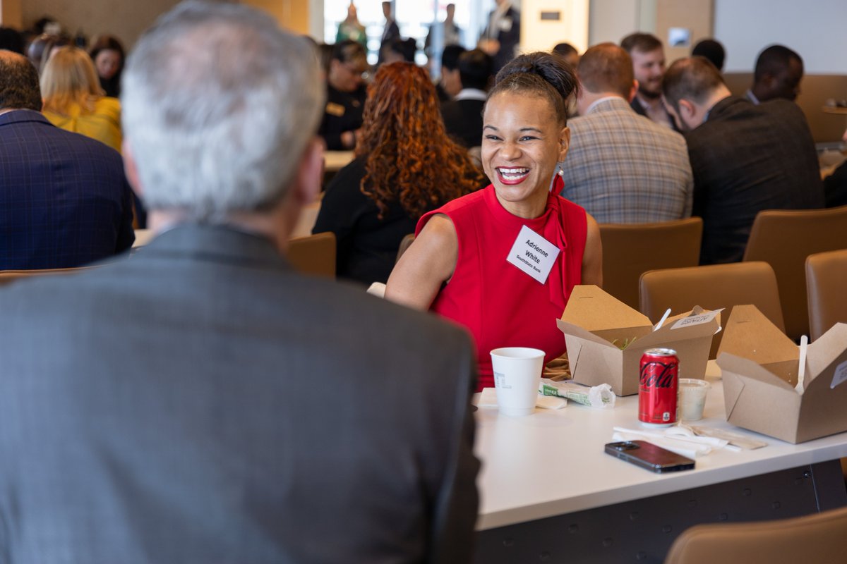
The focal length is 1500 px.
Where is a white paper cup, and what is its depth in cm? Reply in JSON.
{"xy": [517, 378], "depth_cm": 238.3}
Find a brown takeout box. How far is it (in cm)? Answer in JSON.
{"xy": [622, 326], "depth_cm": 257.5}
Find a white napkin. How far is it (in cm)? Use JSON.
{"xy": [673, 440], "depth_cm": 228.3}
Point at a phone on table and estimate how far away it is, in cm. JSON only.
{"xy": [649, 456], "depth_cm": 219.7}
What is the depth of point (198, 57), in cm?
159.5
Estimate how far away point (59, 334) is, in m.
1.567
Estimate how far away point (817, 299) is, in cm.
318.2
